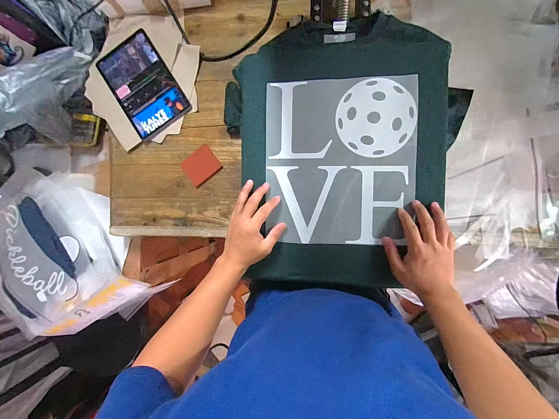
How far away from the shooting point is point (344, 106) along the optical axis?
1.505 feet

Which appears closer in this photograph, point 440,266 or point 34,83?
point 440,266

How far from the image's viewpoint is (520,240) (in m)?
0.544

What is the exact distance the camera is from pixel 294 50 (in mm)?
492

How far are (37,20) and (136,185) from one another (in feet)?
1.599

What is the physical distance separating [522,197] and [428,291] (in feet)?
1.242

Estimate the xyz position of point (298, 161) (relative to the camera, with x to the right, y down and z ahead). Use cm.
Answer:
(3.7, -9.5, 47.0)

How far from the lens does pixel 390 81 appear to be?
0.449 meters

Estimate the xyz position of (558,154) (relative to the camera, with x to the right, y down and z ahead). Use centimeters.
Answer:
(60.0, -11.9, 51.3)

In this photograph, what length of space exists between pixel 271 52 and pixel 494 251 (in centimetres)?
67.0

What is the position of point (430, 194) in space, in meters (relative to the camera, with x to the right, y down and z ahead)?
(0.280, -0.029, 0.443)

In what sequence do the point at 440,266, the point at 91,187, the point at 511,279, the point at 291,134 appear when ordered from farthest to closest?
the point at 511,279, the point at 91,187, the point at 291,134, the point at 440,266

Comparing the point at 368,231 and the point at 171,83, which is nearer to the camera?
the point at 368,231

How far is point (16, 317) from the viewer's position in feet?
2.443

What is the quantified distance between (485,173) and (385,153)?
0.285m

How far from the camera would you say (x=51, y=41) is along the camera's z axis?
0.650 m

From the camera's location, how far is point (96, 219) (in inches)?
28.04

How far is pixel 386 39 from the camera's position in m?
0.473

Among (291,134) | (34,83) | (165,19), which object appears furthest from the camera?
(165,19)

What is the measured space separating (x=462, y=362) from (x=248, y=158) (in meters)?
0.480

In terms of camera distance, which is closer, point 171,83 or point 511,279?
point 171,83

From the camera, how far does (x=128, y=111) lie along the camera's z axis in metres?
0.629

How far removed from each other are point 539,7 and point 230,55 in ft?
2.301
